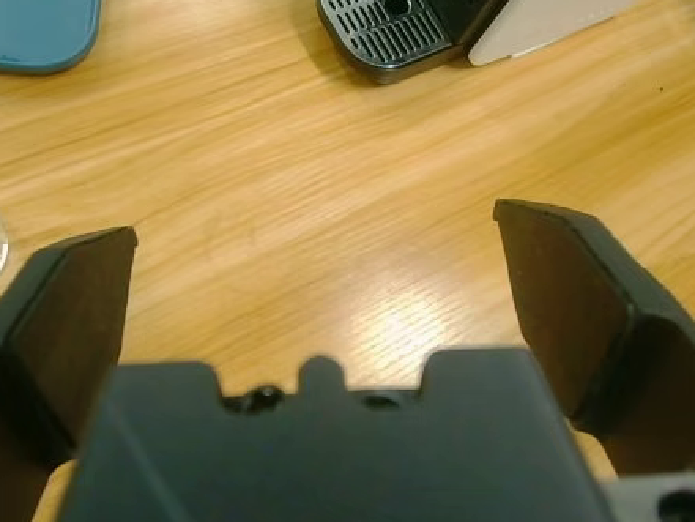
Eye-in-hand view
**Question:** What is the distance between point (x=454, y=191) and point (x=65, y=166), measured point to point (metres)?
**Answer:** Straight line: 0.250 m.

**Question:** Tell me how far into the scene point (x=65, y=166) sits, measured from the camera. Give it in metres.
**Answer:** About 0.262 m from the camera.

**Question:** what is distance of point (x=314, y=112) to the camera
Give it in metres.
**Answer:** Around 0.317 m.

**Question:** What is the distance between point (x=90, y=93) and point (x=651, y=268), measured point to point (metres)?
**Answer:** Roughly 0.404 m in a straight line.

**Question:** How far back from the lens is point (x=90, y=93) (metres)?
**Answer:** I'd estimate 0.276 m.

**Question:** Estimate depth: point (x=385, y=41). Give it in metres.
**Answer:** Depth: 0.316 m.

